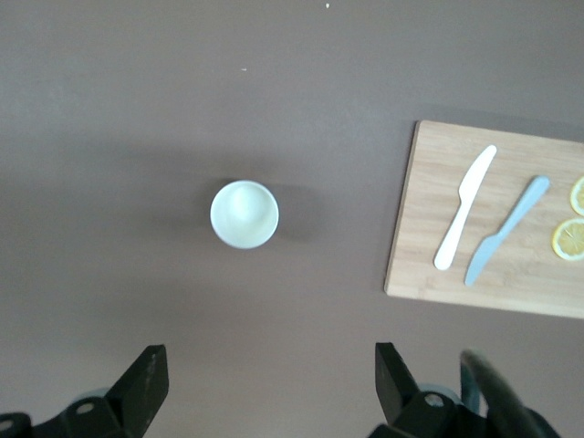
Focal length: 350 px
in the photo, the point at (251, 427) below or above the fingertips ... below
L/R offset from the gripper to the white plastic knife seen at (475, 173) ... right 0.248 m
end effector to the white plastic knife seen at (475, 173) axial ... 0.298 m
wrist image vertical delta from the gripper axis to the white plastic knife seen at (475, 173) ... up 0.086 m
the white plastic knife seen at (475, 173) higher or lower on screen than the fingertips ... higher
